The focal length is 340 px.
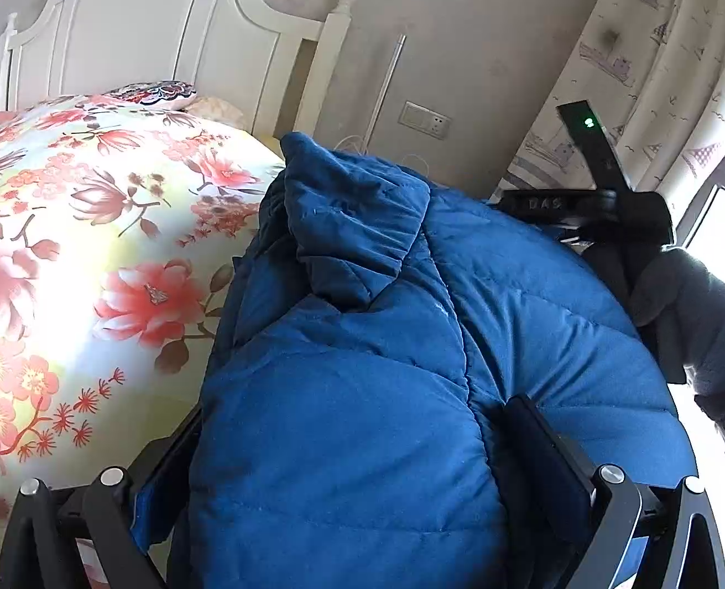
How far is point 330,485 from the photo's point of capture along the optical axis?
6.9 cm

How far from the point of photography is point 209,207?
0.959 ft

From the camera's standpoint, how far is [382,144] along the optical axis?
1.087 meters

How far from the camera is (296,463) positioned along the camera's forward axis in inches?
2.79

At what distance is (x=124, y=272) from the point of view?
18.3 cm

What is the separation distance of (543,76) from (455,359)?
1.329 metres

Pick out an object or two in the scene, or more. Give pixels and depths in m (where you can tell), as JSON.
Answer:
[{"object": "patterned pillow", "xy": [153, 94], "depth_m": 0.632}, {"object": "flowered bedspread", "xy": [26, 287]}, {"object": "puffy blue jacket", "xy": [358, 442], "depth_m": 0.077}, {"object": "white headboard", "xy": [136, 38]}]

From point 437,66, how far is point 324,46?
0.368 m

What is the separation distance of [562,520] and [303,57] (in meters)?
1.153

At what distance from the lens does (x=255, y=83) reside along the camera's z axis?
0.896 m

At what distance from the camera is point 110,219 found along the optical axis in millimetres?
194

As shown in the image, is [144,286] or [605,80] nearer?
[144,286]

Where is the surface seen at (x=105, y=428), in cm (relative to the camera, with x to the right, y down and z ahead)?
(-11.8, 6.0, 11.5)

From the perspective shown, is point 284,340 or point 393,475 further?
point 284,340

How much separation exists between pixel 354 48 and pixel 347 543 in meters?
1.163

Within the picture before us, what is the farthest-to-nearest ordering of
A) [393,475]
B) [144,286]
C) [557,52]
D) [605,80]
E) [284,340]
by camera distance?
[557,52] → [605,80] → [144,286] → [284,340] → [393,475]

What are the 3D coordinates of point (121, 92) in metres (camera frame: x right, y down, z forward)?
(-0.655, -0.566, 0.640)

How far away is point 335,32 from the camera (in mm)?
809
